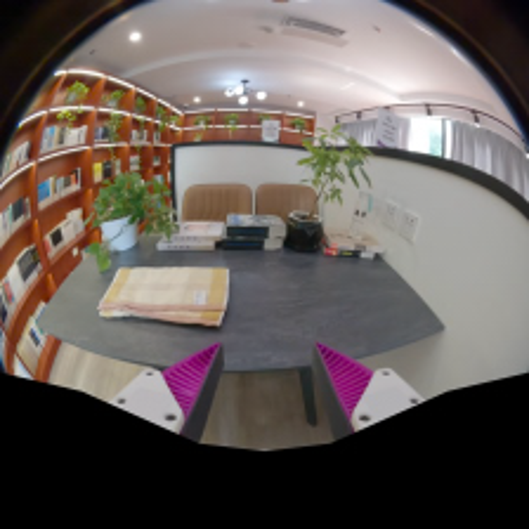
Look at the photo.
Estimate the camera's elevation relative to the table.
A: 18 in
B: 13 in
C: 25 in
B
